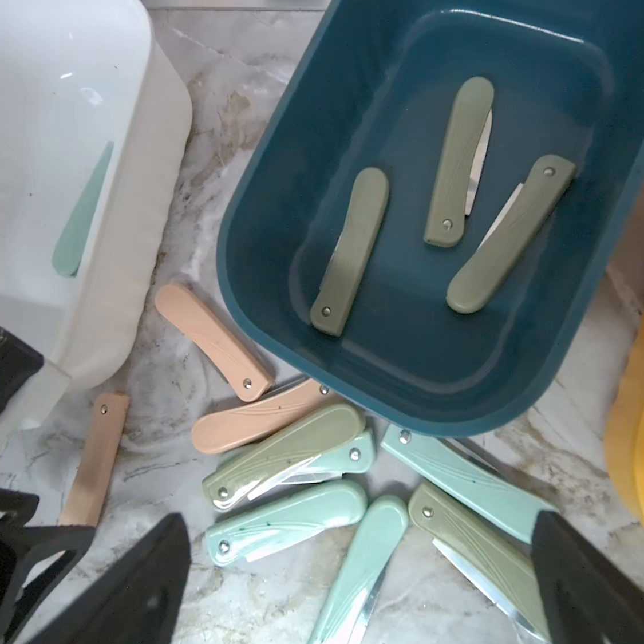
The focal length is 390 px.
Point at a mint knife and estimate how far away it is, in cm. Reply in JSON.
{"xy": [354, 593], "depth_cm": 20.3}
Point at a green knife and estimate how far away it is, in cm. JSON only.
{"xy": [262, 532], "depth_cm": 21.7}
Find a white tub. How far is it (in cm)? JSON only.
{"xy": [48, 76], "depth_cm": 30.7}
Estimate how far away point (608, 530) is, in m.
0.193
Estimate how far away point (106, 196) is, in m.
0.212
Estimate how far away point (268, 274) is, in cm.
21.9
